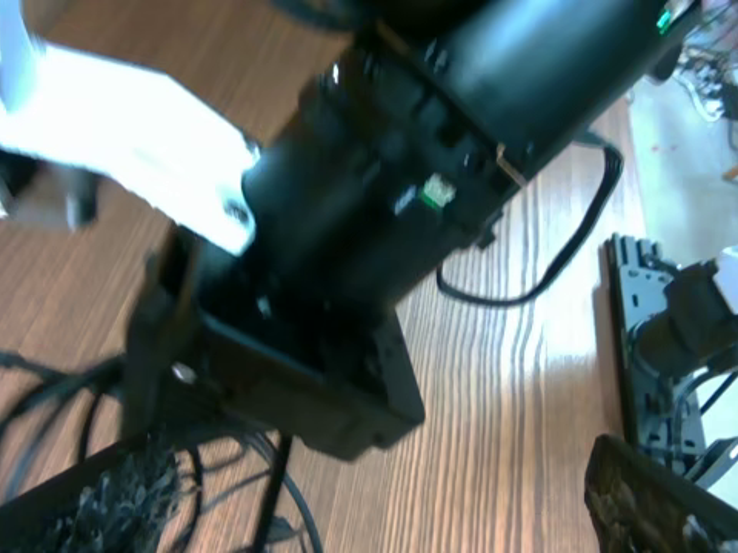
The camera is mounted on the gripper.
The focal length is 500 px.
Operator: the depth at the spot at (445,518) in inches? Round it. Digits only.
Robot: 17
Operator: What is the direct line distance between the spot at (99,162) and the spot at (151,232) in inches? Round it. Digits only.
Robot: 17
Operator: Give the depth of the spot at (151,232) relative to the camera. I need it in inches. Round it. Digits only.
Robot: 20
Operator: Is the spot at (83,526) farther from the camera than the spot at (348,264)? Reply YES or NO.
Robot: NO.
Operator: Looking at this photo, is the spot at (552,493) or the spot at (99,162) farther from where the picture was taken?
Robot: spot at (552,493)
Operator: How much is the distance from the spot at (445,518) to the spot at (83,526) in inches? Round it. Digits only.
Robot: 16
Operator: does the spot at (43,452) sit further than 13 in away from the lens
Reply YES or NO.
Robot: YES.
Operator: Determine the distance from the spot at (43,452) to the spot at (348,264). I need it in inches. Round it. Digits only.
Robot: 16
